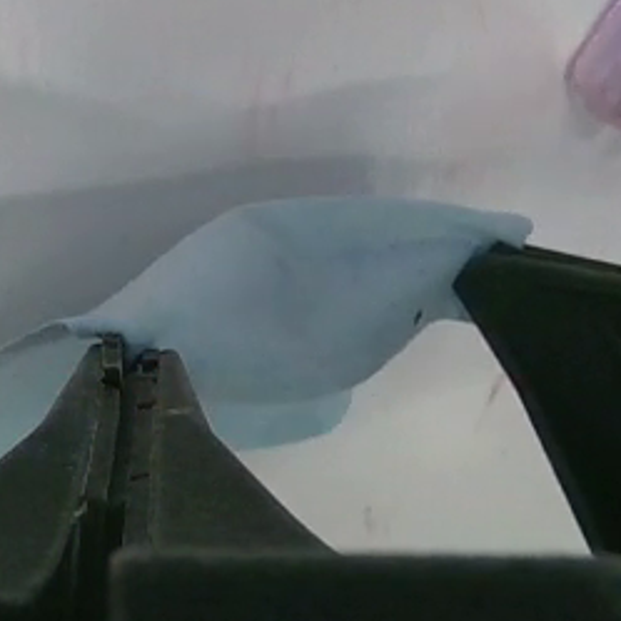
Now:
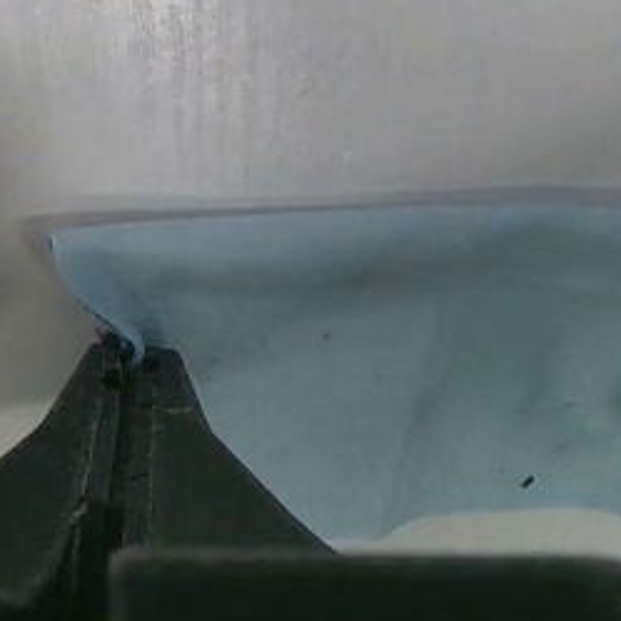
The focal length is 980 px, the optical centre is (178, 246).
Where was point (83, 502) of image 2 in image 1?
on the gripper
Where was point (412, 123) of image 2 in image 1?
[94, 117]
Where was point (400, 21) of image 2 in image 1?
[79, 47]
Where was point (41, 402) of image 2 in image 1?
out of view
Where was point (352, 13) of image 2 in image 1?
[48, 41]
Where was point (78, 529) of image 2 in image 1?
on the gripper
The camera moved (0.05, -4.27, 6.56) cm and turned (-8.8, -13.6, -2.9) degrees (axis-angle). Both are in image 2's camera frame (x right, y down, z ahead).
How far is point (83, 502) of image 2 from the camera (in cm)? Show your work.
In image 1: it moves with the camera, so can't triangulate
Depth by eye: about 8.7 cm
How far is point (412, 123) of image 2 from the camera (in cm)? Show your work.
In image 1: (94, 117)
Lens distortion: small
Without the rotation = (94, 117) rotated by (8.8, 13.6, 2.9) degrees = (340, -41)
Disparity in y = -41 - 123 = -164 px
Pixels from centre = -41 - 246 = -287 px
Depth = (focal length * move down - pixels from centre * move ahead) / disparity = (980 * (-4.27) - (-287) * 6.56) / (-164) = (-4184.6 - (-1882.72)) / (-164) = -2301.88 / (-164) = 14.0 cm
